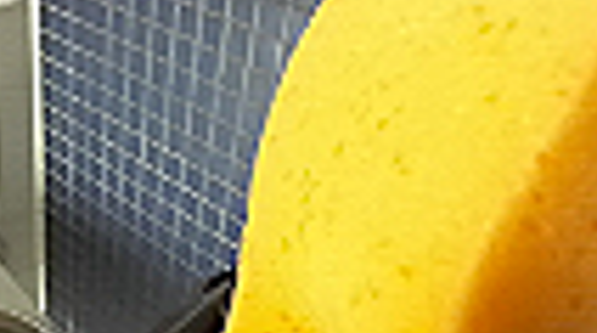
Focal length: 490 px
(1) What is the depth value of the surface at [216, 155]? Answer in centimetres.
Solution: Its depth is about 84.9 cm.
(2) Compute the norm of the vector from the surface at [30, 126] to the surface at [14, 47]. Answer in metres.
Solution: Just about 0.180 m.
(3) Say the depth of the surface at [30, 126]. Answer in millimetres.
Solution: It's roughly 1141 mm from the lens.
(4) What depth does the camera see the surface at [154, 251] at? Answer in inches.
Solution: About 40.2 in from the camera.
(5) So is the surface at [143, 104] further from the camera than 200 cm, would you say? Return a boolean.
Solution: false
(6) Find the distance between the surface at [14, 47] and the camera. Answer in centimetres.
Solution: It's roughly 104.7 cm from the lens.
